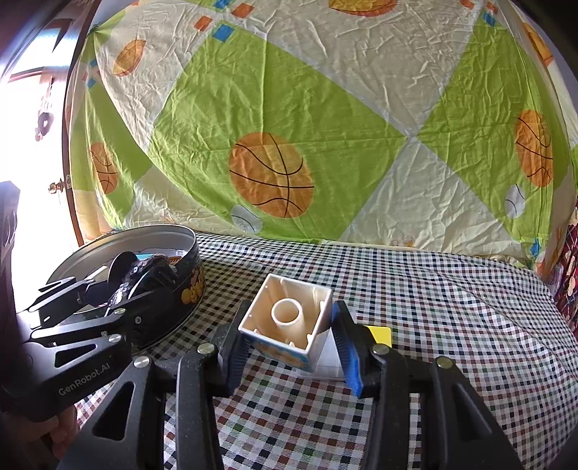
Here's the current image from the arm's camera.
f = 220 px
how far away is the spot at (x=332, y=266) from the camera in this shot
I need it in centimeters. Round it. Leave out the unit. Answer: 34
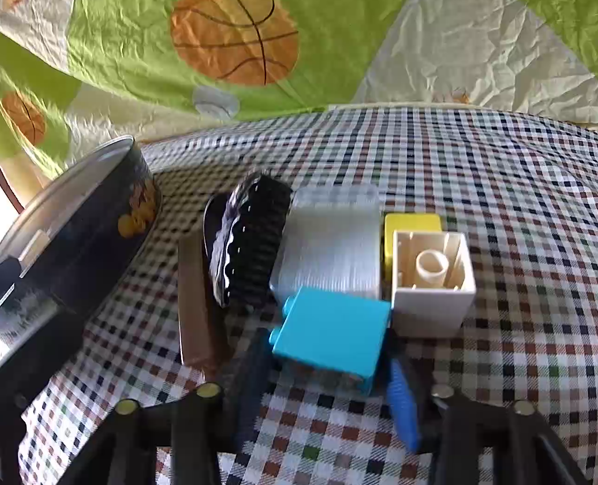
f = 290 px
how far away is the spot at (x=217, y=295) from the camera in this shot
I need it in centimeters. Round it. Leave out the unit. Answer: 14
